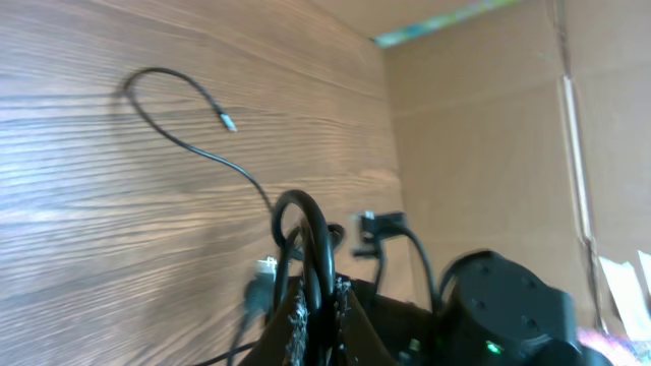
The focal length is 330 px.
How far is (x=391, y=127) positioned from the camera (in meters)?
0.994

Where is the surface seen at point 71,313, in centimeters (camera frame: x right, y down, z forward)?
(-23.8, 12.2, 30.5)

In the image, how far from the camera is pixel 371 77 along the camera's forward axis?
92.2 cm

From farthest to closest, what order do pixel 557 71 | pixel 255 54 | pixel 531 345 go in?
pixel 557 71 > pixel 255 54 > pixel 531 345

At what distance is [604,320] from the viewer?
2.469 feet

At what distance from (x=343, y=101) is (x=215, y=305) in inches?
20.67

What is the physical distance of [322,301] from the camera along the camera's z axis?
87 mm

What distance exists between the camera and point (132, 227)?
0.358 m

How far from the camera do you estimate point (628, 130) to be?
2.332ft

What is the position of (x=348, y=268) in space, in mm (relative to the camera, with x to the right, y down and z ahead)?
(47, 183, 706)

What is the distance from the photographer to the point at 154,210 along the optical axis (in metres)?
0.380

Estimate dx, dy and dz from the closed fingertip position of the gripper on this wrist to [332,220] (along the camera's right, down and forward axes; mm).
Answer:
(12, 41, 582)

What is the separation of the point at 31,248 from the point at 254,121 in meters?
0.323

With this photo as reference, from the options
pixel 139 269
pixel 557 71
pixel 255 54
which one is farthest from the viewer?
pixel 557 71

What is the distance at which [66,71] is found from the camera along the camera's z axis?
12.72 inches

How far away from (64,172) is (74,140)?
3.3cm

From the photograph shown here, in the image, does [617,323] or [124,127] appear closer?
[124,127]

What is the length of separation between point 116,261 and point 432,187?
0.805m

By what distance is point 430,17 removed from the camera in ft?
2.955

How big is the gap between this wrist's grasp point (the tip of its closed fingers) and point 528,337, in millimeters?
146

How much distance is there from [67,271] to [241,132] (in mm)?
279

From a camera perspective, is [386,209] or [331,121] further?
[386,209]

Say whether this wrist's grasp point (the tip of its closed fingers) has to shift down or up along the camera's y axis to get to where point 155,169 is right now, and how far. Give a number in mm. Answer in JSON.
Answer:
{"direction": "up", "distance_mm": 50}

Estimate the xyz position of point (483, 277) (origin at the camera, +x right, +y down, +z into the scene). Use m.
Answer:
(0.099, 0.059, 0.206)

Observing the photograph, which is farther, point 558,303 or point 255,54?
point 255,54

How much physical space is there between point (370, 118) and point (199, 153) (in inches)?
21.53

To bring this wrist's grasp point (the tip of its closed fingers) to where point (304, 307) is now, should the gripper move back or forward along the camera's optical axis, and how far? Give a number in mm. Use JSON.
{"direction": "back", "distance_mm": 17}
